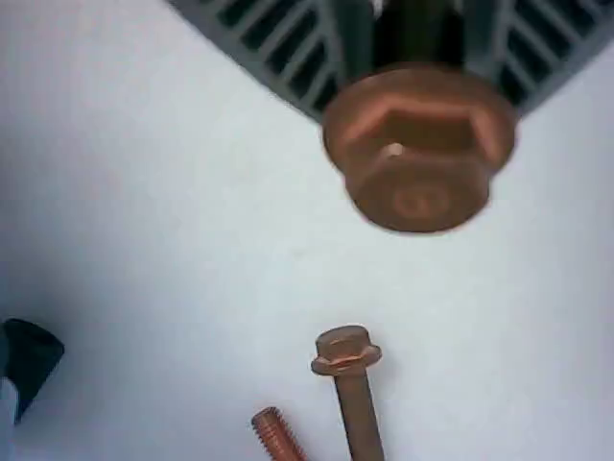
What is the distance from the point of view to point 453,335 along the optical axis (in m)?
0.265

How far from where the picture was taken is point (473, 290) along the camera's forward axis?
26.6cm

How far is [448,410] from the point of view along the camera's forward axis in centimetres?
26.0

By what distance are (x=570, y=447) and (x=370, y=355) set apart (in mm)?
129

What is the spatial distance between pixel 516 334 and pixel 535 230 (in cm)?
6.4

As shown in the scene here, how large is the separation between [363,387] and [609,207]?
0.182 metres

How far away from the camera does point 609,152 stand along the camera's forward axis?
26.3 centimetres

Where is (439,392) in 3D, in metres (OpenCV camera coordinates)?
(0.080, 0.097, 0.262)

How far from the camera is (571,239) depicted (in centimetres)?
26.1

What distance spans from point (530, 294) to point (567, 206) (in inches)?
2.30

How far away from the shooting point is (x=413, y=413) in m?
0.263

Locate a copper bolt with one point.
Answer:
[417,148]

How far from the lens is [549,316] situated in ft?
0.846

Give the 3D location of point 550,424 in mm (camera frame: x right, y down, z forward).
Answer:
(141, 112, 251)

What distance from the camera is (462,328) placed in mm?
264
